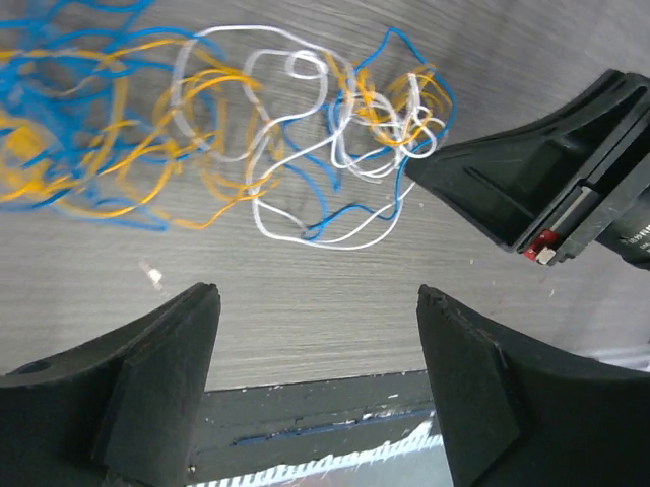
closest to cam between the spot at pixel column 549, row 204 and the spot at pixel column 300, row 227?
the spot at pixel column 549, row 204
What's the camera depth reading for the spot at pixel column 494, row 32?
approx. 0.270 m
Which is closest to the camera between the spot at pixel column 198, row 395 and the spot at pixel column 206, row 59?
the spot at pixel column 198, row 395
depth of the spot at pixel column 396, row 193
approx. 0.290 m
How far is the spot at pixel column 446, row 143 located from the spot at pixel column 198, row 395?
approx. 0.245 m
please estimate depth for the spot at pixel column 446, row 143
approx. 0.294 m
